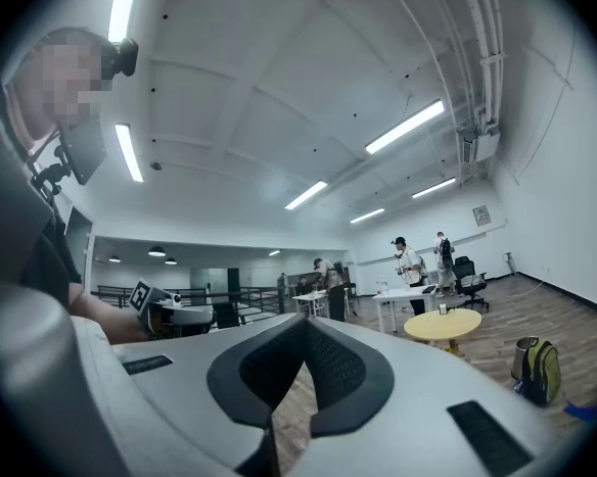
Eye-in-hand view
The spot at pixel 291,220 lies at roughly 5298 millimetres from the camera.
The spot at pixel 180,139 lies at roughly 2366 millimetres from the camera.
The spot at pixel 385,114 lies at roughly 2092 millimetres from the camera.
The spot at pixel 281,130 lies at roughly 2550 millimetres from the camera.
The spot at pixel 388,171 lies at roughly 3485 millimetres from the camera.
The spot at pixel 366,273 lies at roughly 6308 millimetres from the camera.
